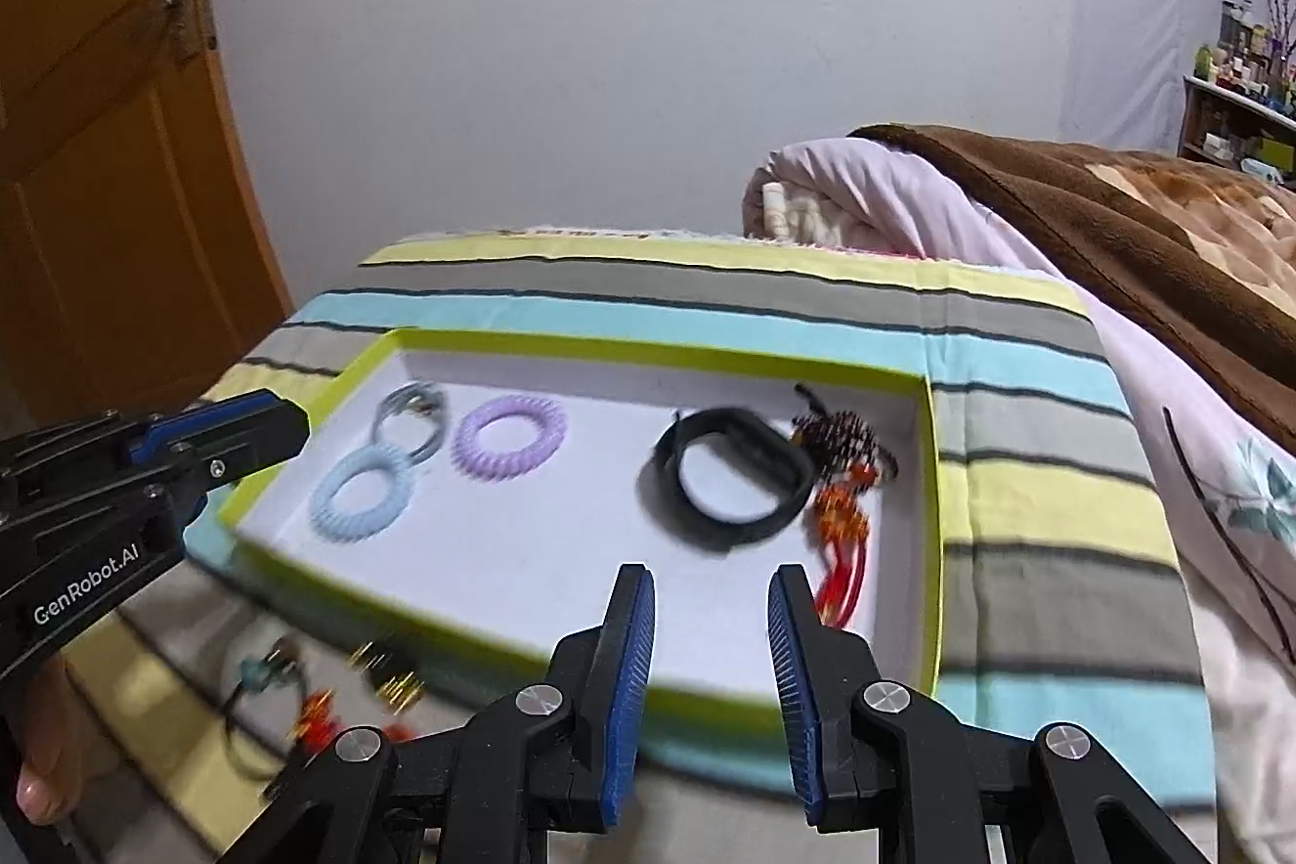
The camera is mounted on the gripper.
Operator: What's the actual width across the black wristband located at (x=751, y=436)?
Robot: Just about 2.2 inches.
